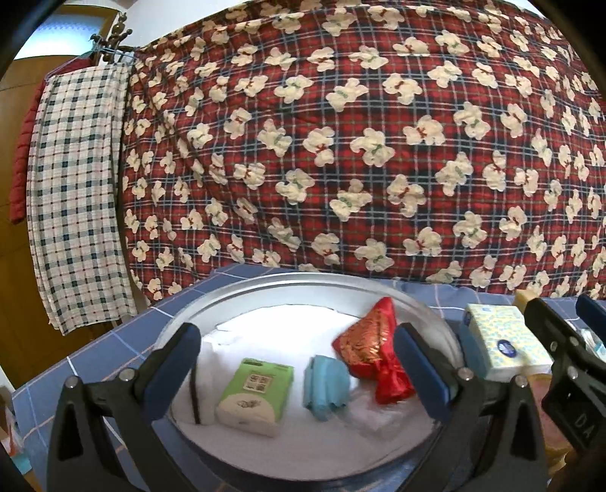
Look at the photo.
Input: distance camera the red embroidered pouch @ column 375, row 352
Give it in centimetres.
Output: 19.0
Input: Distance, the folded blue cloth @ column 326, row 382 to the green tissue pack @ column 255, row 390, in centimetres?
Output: 6.2
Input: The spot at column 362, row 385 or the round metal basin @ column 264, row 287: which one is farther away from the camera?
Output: round metal basin @ column 264, row 287
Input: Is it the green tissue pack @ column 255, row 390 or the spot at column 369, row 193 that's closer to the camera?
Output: green tissue pack @ column 255, row 390
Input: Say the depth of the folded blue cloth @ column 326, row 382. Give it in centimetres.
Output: 18.2
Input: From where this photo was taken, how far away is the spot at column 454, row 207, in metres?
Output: 0.345
